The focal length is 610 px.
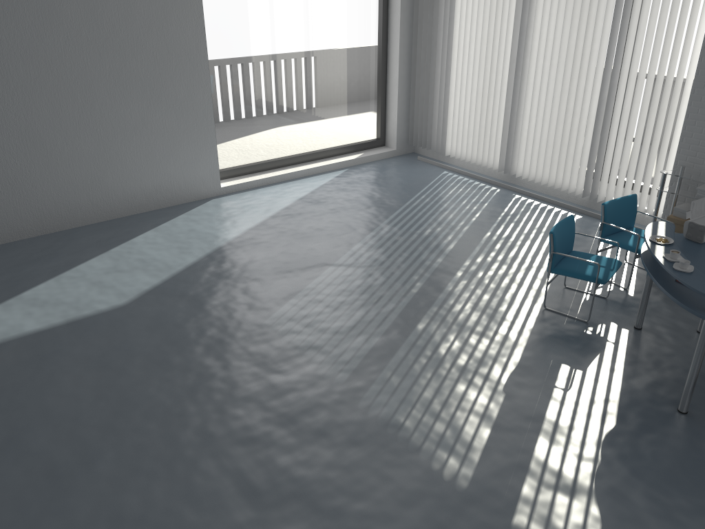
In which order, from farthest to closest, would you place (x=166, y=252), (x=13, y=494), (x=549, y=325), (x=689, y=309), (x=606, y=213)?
(x=166, y=252) → (x=606, y=213) → (x=549, y=325) → (x=689, y=309) → (x=13, y=494)

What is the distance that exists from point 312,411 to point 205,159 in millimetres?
4525

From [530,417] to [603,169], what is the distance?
160 inches

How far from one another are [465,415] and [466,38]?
580 cm

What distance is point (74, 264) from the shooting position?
6.09m

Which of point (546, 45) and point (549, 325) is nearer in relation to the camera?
point (549, 325)

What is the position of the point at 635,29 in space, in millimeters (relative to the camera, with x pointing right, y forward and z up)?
(2988, 6438, 2472)

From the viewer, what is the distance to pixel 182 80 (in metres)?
7.11

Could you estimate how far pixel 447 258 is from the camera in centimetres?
619

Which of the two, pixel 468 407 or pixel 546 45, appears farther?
pixel 546 45

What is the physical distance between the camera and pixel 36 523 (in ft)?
10.7

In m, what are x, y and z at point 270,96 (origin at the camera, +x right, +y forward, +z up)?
(-1.11, 8.25, 2.27)

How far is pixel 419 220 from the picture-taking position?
7.14m

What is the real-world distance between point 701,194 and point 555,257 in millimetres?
1886

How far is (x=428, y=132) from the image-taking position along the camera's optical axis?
916 centimetres

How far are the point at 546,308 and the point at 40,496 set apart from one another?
3.99 meters

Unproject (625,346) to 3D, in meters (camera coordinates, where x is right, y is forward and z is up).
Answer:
(2.13, 4.76, -0.64)

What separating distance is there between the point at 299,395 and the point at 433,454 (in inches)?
40.6

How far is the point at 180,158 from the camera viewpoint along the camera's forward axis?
292 inches

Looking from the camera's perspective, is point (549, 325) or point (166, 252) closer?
point (549, 325)

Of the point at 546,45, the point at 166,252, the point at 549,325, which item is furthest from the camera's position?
the point at 546,45

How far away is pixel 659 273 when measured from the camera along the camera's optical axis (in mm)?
4195

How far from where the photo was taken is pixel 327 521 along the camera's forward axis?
3.25m
